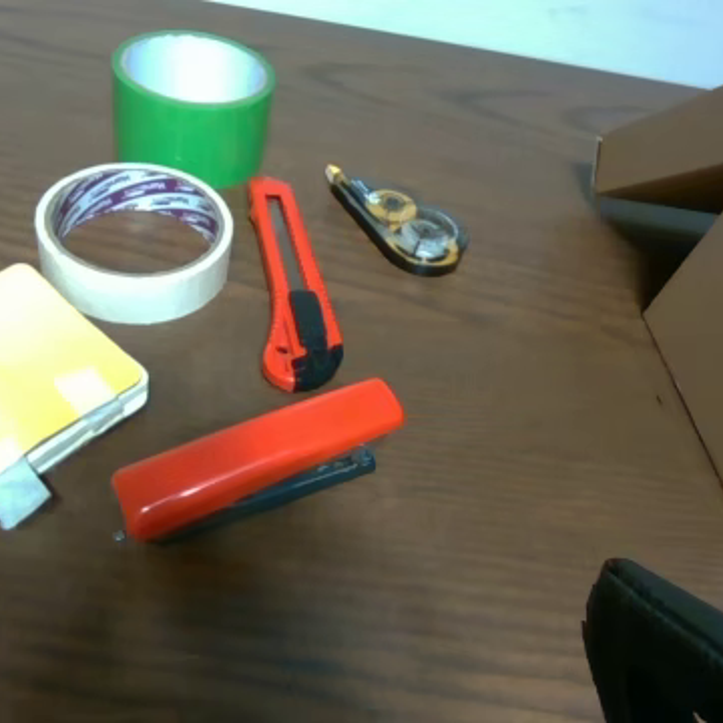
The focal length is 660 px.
Input: If the image were mirrored left to right before planning, on which side, right or left, would the green tape roll appear?
Output: right
Input: Looking at a transparency of this image from its reverse side, is the green tape roll to the right or left?
Output: right
Input: If the picture were mirrored top-to-bottom, would the green tape roll then sit nearer the top edge than the stapler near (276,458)?
Output: no
Input: If you index the photo as a matrix with rows counted from the top, does the stapler sit in an earlier row than the green tape roll?
Output: no
